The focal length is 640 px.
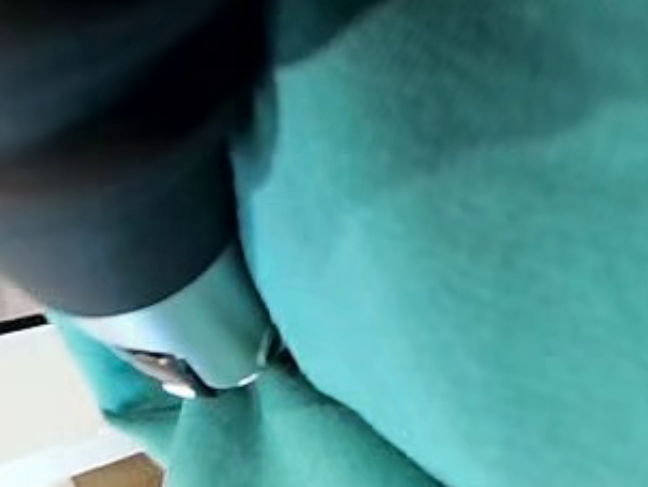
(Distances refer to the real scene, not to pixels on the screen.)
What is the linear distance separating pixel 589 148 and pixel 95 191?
0.04 metres

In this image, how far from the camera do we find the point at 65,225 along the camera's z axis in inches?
2.60

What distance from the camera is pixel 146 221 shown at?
2.72 inches

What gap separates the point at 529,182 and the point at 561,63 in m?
0.01

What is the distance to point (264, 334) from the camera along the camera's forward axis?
0.284ft

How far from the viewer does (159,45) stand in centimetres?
5.4

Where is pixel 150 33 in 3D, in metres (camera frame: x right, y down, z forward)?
(-0.013, -0.016, 0.053)

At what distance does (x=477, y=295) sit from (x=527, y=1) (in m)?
0.03

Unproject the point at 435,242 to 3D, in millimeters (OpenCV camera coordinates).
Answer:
(11, 0, 61)

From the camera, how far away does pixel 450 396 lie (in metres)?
0.07

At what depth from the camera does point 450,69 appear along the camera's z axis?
0.192ft

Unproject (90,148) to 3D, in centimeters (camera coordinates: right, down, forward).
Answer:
(-2.0, -0.8, 5.7)

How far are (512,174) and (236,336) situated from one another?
0.141 ft

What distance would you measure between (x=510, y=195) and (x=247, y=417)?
5.5 cm

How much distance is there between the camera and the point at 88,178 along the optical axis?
60 millimetres

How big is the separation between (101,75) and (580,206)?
41 millimetres

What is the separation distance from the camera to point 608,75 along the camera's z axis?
5.3 cm

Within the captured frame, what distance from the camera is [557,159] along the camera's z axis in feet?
0.18
